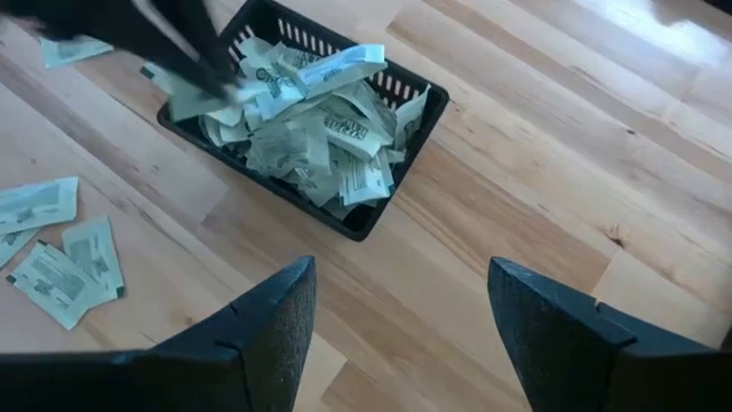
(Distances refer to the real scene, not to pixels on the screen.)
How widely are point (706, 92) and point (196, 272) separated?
42.0 centimetres

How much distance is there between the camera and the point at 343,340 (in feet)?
0.84

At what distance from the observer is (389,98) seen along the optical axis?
0.873 ft

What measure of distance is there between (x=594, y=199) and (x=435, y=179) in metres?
0.12

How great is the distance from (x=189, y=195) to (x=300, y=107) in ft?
0.39

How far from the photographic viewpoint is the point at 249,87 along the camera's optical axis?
0.790 feet

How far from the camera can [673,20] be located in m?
0.31

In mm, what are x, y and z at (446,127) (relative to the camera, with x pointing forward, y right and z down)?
(291, 57, -61)

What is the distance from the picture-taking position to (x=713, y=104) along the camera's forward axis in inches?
11.54

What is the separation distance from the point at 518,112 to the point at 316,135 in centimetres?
17.0

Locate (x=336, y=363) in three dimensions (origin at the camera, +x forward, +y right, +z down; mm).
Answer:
(251, -25, 107)

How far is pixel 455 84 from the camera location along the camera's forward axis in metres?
0.30

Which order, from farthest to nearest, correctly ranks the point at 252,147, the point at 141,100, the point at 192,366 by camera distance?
the point at 141,100
the point at 252,147
the point at 192,366

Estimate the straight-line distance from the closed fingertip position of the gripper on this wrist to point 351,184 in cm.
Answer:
12.4

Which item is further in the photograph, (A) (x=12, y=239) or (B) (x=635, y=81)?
(B) (x=635, y=81)

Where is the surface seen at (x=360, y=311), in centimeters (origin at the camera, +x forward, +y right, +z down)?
(25.9, -0.9, 7.4)

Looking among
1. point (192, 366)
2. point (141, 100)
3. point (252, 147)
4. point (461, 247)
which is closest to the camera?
point (192, 366)

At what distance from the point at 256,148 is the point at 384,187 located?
0.09 meters

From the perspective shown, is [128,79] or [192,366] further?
[128,79]

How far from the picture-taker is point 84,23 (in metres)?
0.13

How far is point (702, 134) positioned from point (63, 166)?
49.9 centimetres

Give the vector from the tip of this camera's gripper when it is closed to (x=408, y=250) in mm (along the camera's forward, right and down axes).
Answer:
(160, 15, 13)

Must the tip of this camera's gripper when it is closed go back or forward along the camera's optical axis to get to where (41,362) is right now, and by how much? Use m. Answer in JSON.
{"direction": "back", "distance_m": 0.074}

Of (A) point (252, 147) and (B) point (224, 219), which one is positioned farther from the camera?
(B) point (224, 219)

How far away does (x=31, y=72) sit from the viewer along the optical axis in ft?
0.99

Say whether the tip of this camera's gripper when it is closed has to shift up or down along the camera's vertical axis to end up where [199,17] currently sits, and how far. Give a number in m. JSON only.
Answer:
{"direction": "up", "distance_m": 0.104}

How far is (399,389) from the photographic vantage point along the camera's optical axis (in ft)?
0.81
